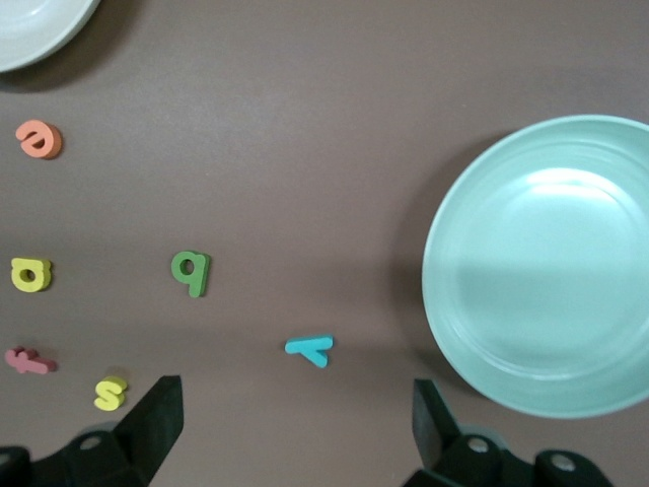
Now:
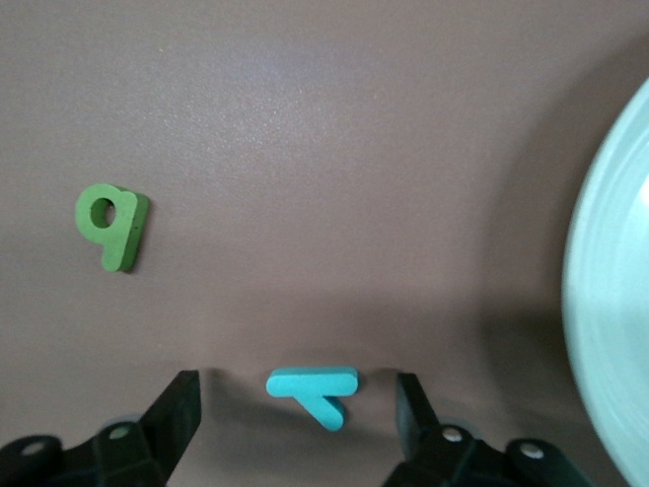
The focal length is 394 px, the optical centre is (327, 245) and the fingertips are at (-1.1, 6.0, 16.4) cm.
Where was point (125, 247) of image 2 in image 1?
[201, 284]
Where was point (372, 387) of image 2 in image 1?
[341, 342]
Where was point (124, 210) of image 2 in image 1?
[198, 265]
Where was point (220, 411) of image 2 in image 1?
[259, 365]
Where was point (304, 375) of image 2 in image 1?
[304, 341]
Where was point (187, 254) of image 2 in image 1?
[234, 284]
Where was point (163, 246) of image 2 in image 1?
[221, 281]
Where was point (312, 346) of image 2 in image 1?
[307, 325]
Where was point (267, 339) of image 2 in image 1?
[282, 324]
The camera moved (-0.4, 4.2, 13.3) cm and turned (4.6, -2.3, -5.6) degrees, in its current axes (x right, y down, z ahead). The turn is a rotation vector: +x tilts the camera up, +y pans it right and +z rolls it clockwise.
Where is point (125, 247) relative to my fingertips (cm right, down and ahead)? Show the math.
Same point in image 1: (201, 284)
Lens distortion: small
Corrected for the turn = (201, 284) rotated by (-4.6, 2.3, 5.6) degrees = (212, 304)
Parallax in x = 212 - 125 = 87 px
Pixels from centre = 212 - 327 = -115 px
Depth = (focal length · move right - pixels from centre · move ahead) / parallax = (394 · (-0.4) - (-115) · 13.3) / 87 = (-157.6 - (-1529.5)) / 87 = 1371.9 / 87 = 15.8 cm
Right of the camera = (x - centre x) · depth / focal length = (125 - 327) · 15.8 / 394 = -8.1 cm
Down from the camera = (y - centre y) · depth / focal length = (247 - 245) · 15.8 / 394 = 0.1 cm
From the fingertips = (right, down, depth) - fingertips = (-8.1, 0.1, 15.8) - (-1.1, 6.0, 16.4) = (-7.0, -5.9, -0.6) cm
Would the fingertips close on that exact spot? no
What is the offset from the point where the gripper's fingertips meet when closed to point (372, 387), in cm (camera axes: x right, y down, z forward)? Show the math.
Same point in image 1: (341, 342)
Lens distortion: small
Corrected for the turn = (341, 342) rotated by (-4.6, 2.3, 5.6) degrees = (346, 378)
Parallax in x = 346 - 372 = -26 px
Pixels from centre = 346 - 327 = 19 px
Depth = (focal length · move right - pixels from centre · move ahead) / parallax = (394 · (-0.4) - 19 · 13.3) / (-26) = (-157.6 - 252.7) / (-26) = -410.3 / (-26) = 15.8 cm
Right of the camera = (x - centre x) · depth / focal length = (372 - 327) · 15.8 / 394 = 1.8 cm
Down from the camera = (y - centre y) · depth / focal length = (387 - 245) · 15.8 / 394 = 5.7 cm
From the fingertips = (right, down, depth) - fingertips = (1.8, 5.7, 15.8) - (-1.1, 6.0, 16.4) = (2.9, -0.3, -0.6) cm
Would the fingertips close on that exact spot? maybe
